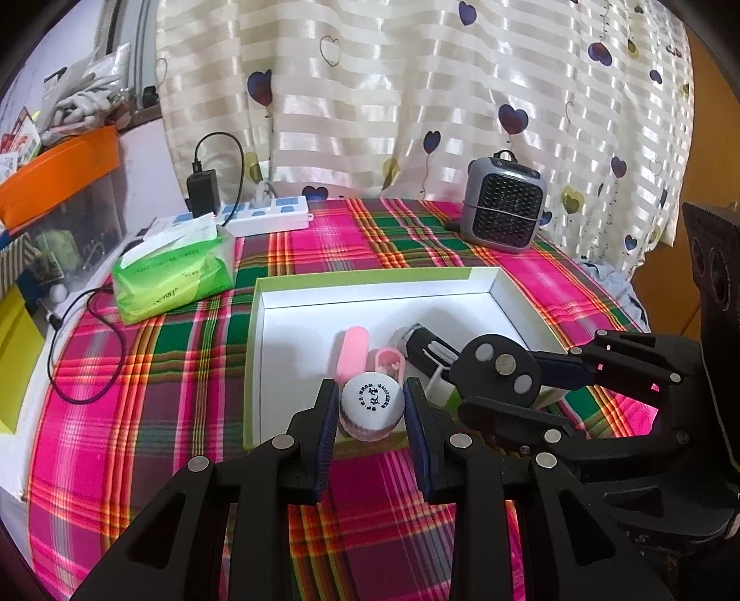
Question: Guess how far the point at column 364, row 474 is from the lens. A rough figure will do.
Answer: 15 centimeters

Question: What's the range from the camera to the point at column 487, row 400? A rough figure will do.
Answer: 12 centimeters

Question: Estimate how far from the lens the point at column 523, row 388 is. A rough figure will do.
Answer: 12 centimeters

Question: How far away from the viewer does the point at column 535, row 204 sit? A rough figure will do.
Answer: 33 centimeters

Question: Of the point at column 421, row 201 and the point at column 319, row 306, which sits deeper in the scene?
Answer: the point at column 421, row 201

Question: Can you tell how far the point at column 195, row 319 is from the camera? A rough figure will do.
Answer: 23 centimeters

